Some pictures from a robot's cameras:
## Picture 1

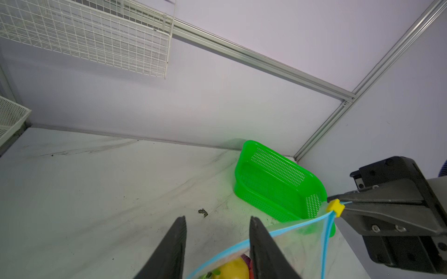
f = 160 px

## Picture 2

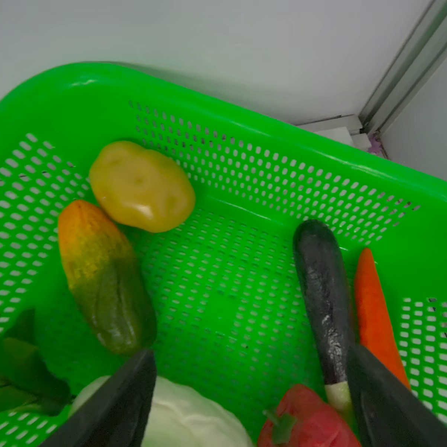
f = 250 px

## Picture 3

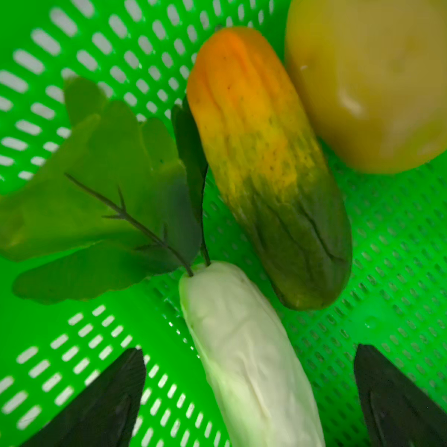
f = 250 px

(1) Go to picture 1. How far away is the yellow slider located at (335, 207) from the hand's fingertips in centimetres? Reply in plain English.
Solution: Straight-line range from the fingertips to the yellow slider located at (335, 207): 11.8 centimeters.
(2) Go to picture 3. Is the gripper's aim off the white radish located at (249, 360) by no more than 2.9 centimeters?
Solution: Yes.
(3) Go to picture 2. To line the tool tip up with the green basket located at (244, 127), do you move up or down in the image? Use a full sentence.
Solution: Pointing the TCP at the green basket located at (244, 127) means moving it in the image up.
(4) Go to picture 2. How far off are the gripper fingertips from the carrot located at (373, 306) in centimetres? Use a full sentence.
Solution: The carrot located at (373, 306) is located 16.7 centimeters from the end effector's fingertips.
